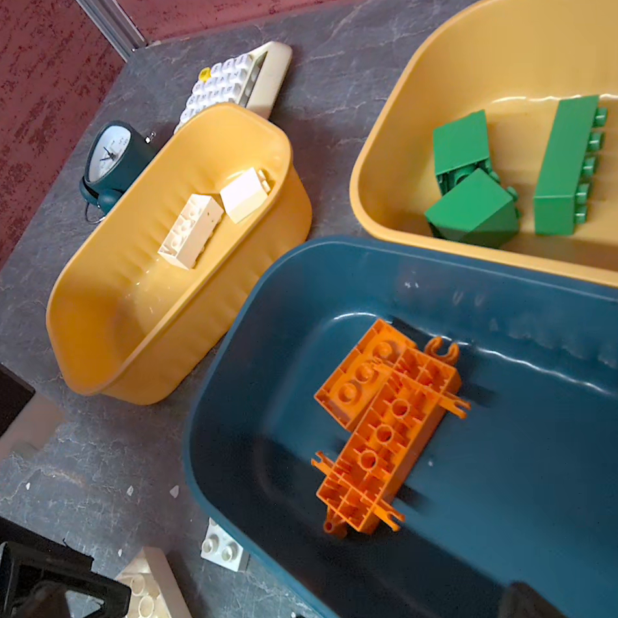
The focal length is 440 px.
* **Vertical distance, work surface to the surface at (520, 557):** 0.0 centimeters
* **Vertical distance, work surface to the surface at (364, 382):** 1.7 centimeters
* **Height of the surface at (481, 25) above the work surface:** 5.8 centimeters
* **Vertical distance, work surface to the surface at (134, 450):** 0.0 centimeters
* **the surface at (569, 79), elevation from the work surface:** 1.9 centimeters
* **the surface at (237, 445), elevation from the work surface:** 2.2 centimeters
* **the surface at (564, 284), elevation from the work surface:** 6.7 centimeters
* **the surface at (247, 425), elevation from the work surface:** 1.9 centimeters
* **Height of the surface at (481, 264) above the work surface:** 6.7 centimeters
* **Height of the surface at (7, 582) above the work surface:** 12.6 centimeters
